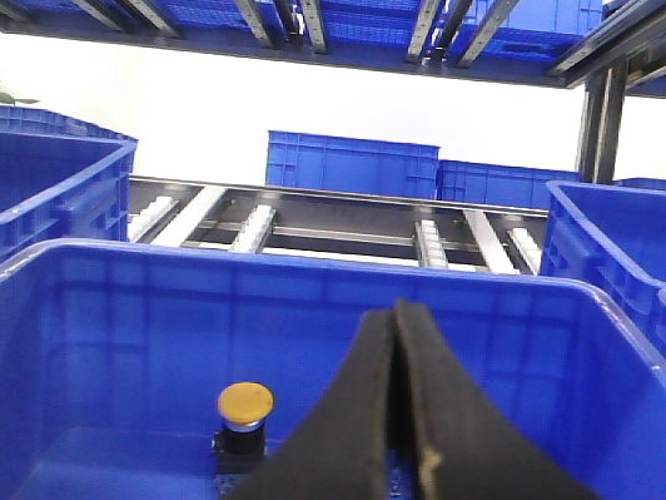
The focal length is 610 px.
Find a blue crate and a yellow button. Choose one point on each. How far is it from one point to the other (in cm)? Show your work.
Blue crate: at (119, 340), depth: about 46.0 cm
Yellow button: at (244, 402), depth: about 41.5 cm
Gap in the image plane: about 10.8 cm
Depth gap = 46.0 - 41.5 = 4.5 cm
Total distance = sqrt(gap in the image plane^2 + depth gap^2) = sqrt(10.8^2 + 4.5^2) = 11.7 cm
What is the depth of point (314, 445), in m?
0.072
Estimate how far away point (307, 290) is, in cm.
45.3
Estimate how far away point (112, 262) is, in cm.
44.4
